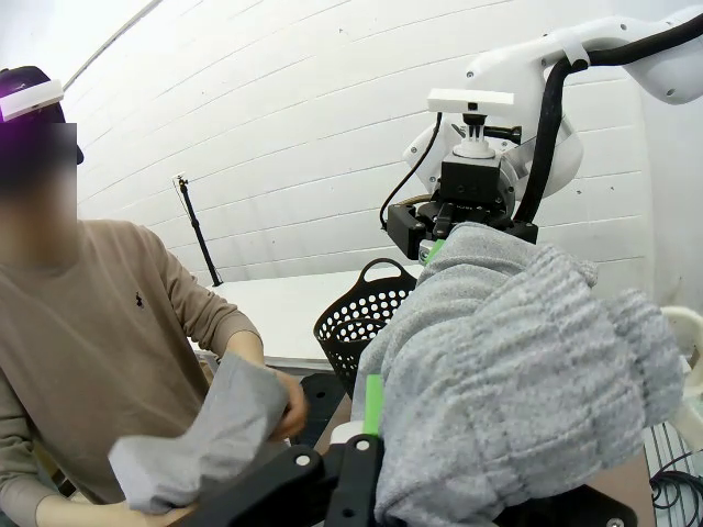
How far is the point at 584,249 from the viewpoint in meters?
1.497

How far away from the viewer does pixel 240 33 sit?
5.308ft

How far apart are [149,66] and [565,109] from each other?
83.40 inches

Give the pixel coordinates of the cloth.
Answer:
(209, 440)

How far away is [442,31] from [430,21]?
0.064 m

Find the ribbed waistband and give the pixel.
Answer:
[516,372]

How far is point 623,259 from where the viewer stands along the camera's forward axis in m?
1.421

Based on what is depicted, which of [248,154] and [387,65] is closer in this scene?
[387,65]

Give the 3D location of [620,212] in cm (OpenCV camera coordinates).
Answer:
(111.0, -23.1, 136.2)

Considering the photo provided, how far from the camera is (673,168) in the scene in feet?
3.810

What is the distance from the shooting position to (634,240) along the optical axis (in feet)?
4.496

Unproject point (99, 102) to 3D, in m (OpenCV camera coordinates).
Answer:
(-1.653, -1.097, 2.099)

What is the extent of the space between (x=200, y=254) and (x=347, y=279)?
1.199 m

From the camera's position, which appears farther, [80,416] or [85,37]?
[85,37]

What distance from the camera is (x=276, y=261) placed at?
6.799 feet

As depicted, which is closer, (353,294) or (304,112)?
(353,294)

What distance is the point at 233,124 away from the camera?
183.1cm

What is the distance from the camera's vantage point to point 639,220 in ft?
4.351

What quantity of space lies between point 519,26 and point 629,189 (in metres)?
0.779
